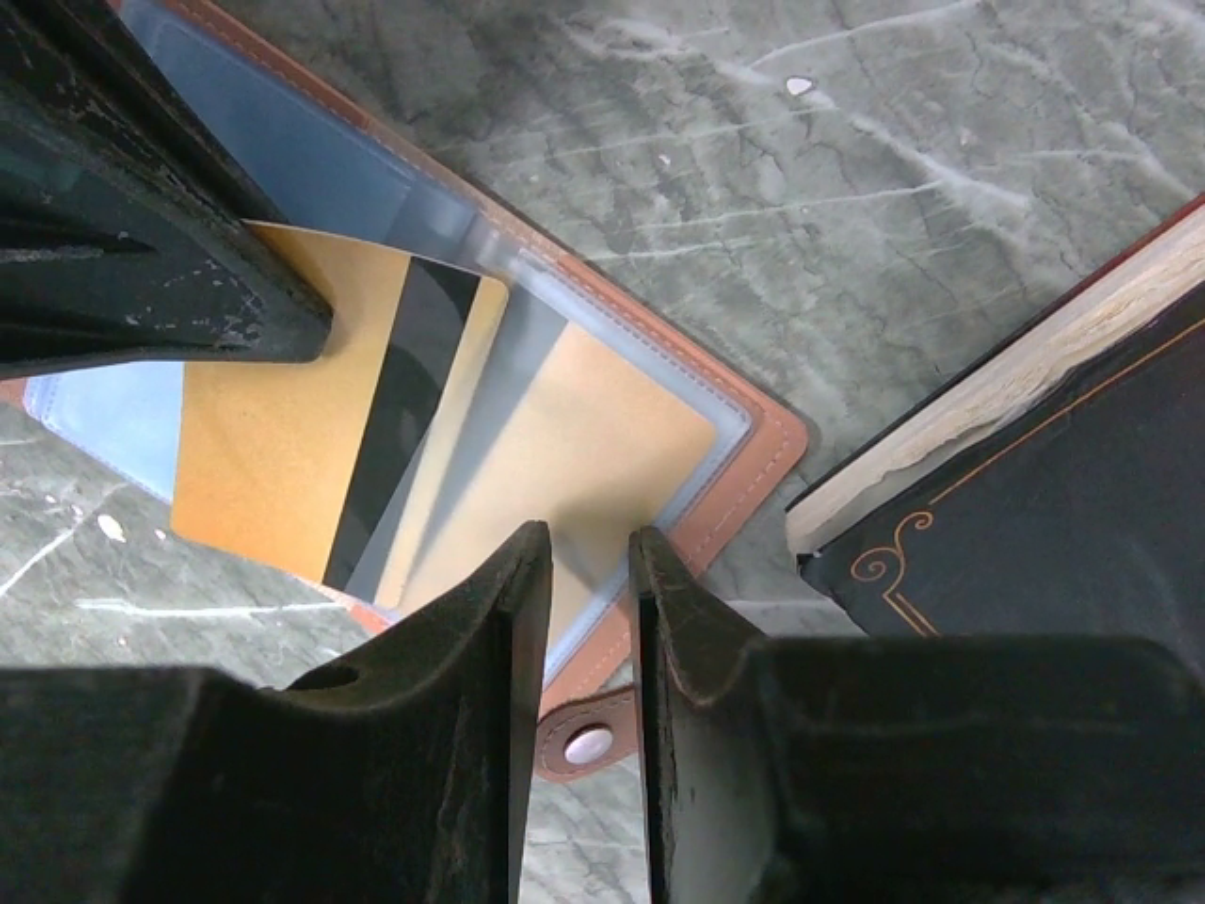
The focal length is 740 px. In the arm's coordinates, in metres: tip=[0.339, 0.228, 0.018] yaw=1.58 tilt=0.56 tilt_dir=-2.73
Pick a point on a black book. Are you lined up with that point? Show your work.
Black book: pixel (1030, 503)
Going straight down, the gripper lands at: (607, 519)
Gap right in the picture ≈ 0.073 m
Gap up in the picture ≈ 0.019 m
Picture right, in the arm's axes = (cos(yaw), sin(yaw)) = (cos(1.58), sin(1.58)) = (-0.009, 1.000)
Picture up, in the arm's axes = (-sin(yaw), cos(yaw)) = (-1.000, -0.009)
Move = gap right × picture right + gap up × picture up = 0.073 × (-0.009, 1.000) + 0.019 × (-1.000, -0.009) = (-0.020, 0.073) m
Target = tip + move = (0.339, 0.228) + (-0.020, 0.073) = (0.319, 0.301) m
Distance to move = √((-0.020)² + 0.073²) = 0.076 m
Lined up (within 0.02 m)? 0.076 ≥ 0.02, so no
